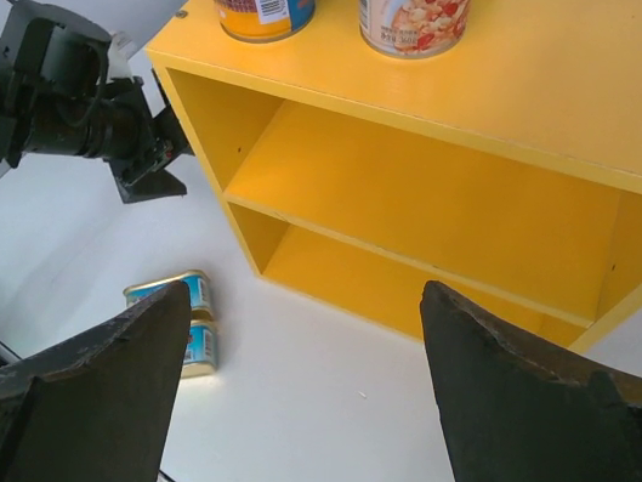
For this image, determine the depth of the surface at [500, 224]. Measure in cm. Digits only. -> 39.5
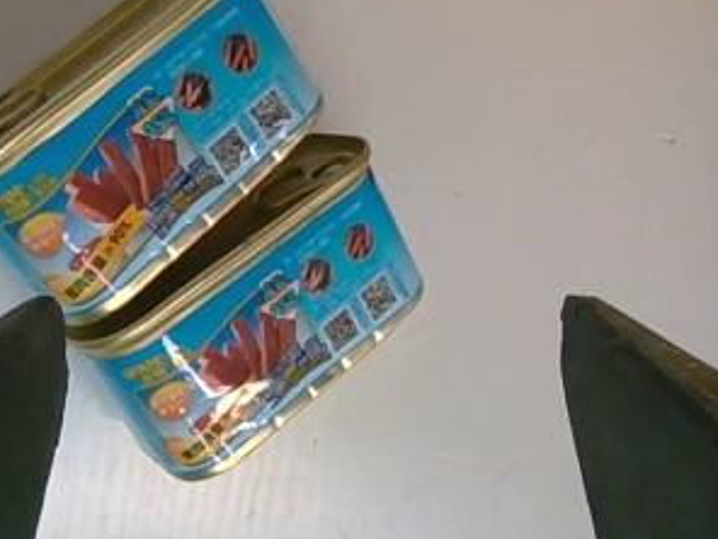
For this image, determine the depth of the surface at [318, 452]. Measure in cm. Digits only. -> 33.1
